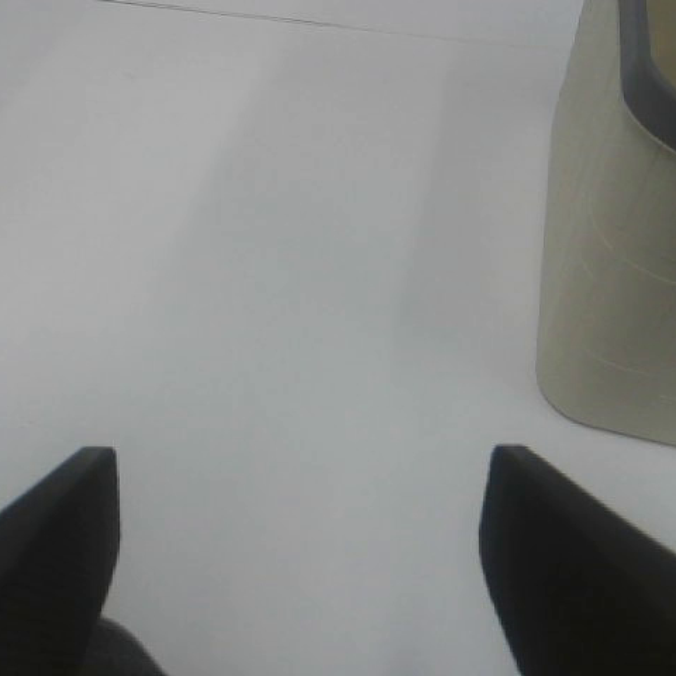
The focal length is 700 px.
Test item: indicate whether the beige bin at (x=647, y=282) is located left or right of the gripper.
Right
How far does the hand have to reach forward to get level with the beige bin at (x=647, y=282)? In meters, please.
About 0.192 m
